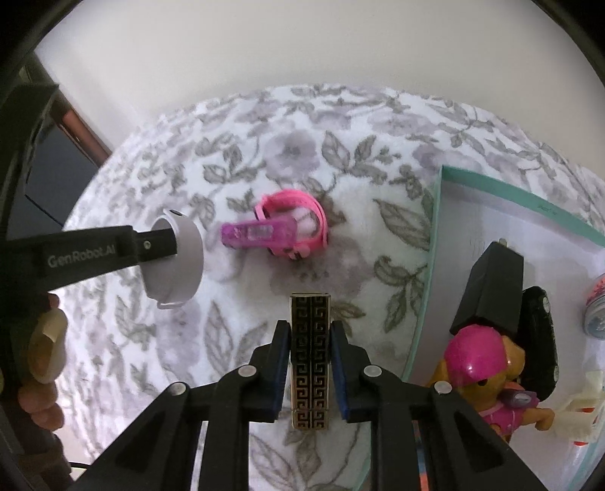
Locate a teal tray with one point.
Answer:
(435,242)

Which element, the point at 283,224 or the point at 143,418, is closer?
the point at 143,418

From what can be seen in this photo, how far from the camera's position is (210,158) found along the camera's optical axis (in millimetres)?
261

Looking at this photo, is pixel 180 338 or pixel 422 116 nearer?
pixel 180 338

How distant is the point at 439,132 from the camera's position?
19.3 centimetres

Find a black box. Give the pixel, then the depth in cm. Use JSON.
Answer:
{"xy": [488, 291], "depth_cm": 9.1}

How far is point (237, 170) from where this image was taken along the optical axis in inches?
9.19

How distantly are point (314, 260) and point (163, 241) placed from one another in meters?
0.102

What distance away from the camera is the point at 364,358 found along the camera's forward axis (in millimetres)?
90

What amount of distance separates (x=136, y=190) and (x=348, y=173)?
336 mm

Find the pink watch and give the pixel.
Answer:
[299, 227]

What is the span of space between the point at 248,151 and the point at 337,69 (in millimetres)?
211

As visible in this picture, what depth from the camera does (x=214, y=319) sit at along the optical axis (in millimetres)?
167

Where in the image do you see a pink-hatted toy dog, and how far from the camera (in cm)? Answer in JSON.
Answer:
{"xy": [488, 370], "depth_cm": 6.8}

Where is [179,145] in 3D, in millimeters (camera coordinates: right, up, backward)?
(-216, 205, -314)

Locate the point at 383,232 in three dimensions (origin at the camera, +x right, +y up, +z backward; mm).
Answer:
(57, 25, -164)

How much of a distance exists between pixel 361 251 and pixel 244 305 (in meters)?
0.094

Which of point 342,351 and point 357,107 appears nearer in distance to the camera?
point 342,351

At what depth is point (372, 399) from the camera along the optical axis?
6.9cm

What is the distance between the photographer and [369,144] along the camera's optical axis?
19.8cm

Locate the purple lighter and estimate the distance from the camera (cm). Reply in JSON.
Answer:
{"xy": [259, 234], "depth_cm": 15.4}

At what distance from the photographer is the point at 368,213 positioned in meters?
0.172

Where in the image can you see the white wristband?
(178, 264)
